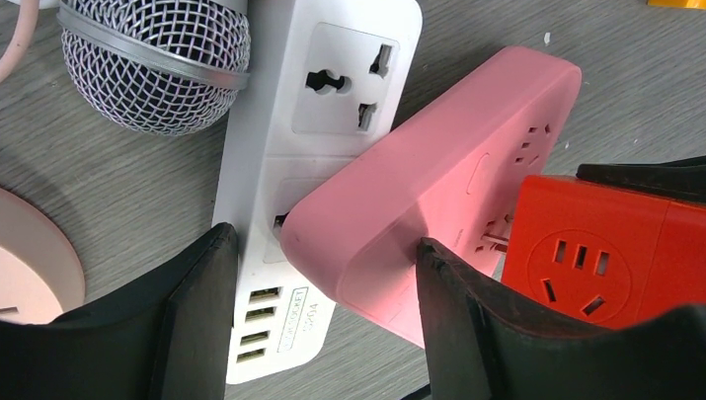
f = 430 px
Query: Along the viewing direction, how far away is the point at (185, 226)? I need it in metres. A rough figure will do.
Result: 0.18 m
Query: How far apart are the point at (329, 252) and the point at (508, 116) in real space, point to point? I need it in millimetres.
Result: 81 mm
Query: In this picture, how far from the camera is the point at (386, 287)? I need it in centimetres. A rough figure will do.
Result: 14 cm
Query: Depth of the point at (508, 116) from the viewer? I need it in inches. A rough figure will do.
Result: 6 in
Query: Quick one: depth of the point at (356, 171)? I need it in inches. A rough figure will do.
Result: 6 in
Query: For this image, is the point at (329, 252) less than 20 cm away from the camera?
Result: yes
